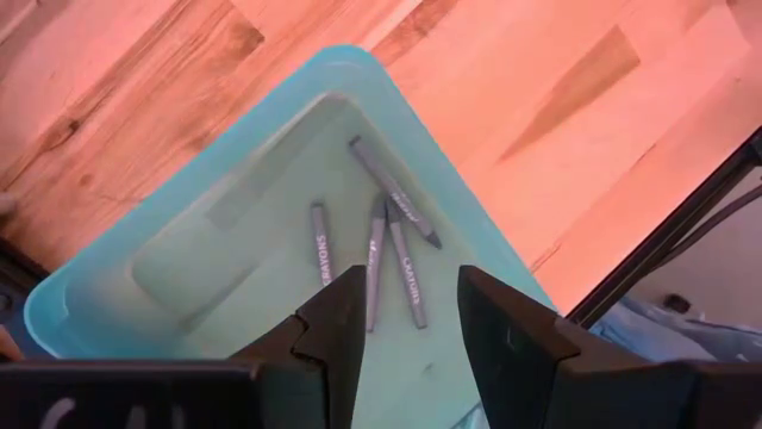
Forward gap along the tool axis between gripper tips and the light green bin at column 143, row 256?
Approximately 4 inches.
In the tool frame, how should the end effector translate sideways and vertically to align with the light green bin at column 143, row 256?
Left by 6 inches / down by 2 inches.
